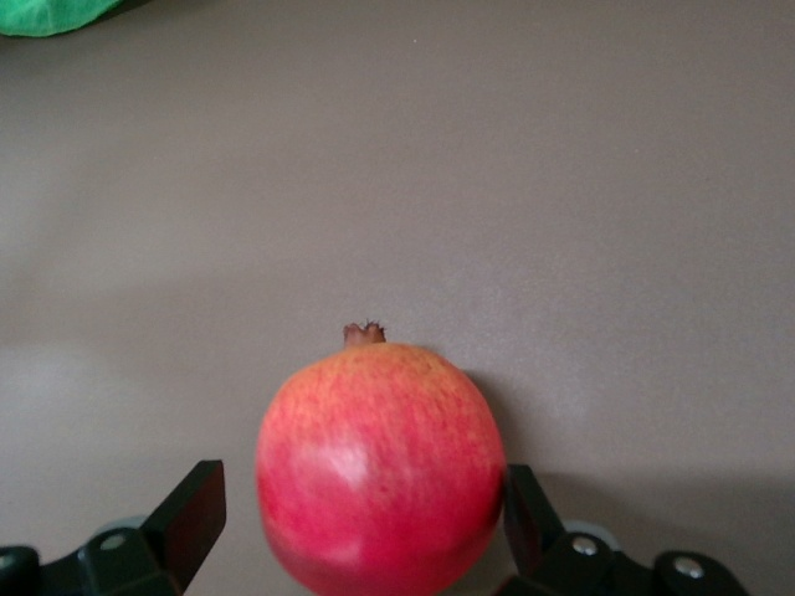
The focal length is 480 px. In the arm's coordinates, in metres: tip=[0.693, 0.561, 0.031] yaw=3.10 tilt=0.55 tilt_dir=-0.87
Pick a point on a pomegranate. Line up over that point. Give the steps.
Pomegranate: at (379, 465)
Where the gripper would land: (369, 474)
Offset right in the picture ≈ 0.021 m
Offset up in the picture ≈ 0.006 m
Picture right, in the arm's axes = (cos(yaw), sin(yaw)) = (cos(3.10), sin(3.10)) = (-0.999, 0.042)
Picture up, in the arm's axes = (-sin(yaw), cos(yaw)) = (-0.042, -0.999)
Move = offset right * picture right + offset up * picture up = 0.021 * (-0.999, 0.042) + 0.006 * (-0.042, -0.999) = (-0.021, -0.005) m
New position = tip + move = (0.693, 0.561) + (-0.021, -0.005) = (0.672, 0.556) m
Distance to move = sqrt((-0.021)^2 + (-0.005)^2) = 0.022 m
Lined up before the move (within 0.02 m)? 0.022 >= 0.02, so no
